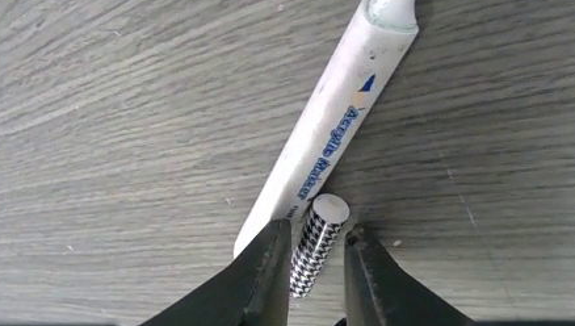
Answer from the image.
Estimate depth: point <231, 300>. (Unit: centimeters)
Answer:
Close to 9.3 cm.
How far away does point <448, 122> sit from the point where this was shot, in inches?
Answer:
Roughly 4.7 in from the viewpoint.
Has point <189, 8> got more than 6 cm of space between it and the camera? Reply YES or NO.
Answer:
YES
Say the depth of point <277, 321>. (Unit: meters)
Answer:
That's 0.119 m.
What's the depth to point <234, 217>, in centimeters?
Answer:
Estimated at 17.3 cm.
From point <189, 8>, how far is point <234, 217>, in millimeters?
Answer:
Somewhere around 64 mm.
